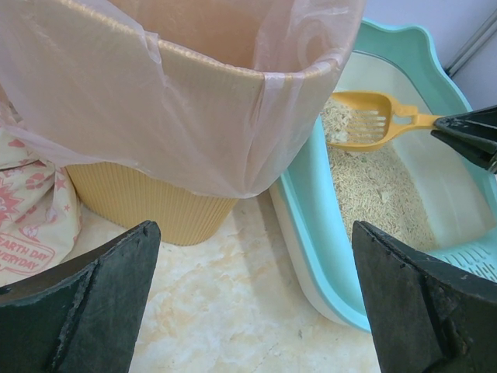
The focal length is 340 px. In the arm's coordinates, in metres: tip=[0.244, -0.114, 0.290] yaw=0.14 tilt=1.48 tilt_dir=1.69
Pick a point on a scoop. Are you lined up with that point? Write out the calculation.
Scoop: pixel (373, 128)
Going straight down, the gripper lands at: (190, 342)
Offset right in the picture ≈ 0.220 m
Offset up in the picture ≈ 0.278 m
Picture right, in the arm's axes = (cos(yaw), sin(yaw)) = (cos(0.14), sin(0.14)) = (0.990, 0.140)
Picture up, in the arm's axes = (-sin(yaw), cos(yaw)) = (-0.140, 0.990)
Move = offset right · picture right + offset up · picture up = 0.220 · (0.990, 0.140) + 0.278 · (-0.140, 0.990) = (0.179, 0.306) m
Target = tip + move = (0.244, -0.114) + (0.179, 0.306) = (0.423, 0.192) m
Distance to move = √(0.179² + 0.306²) = 0.355 m
Lined up (within 0.02 m)? 0.355 ≥ 0.02, so no
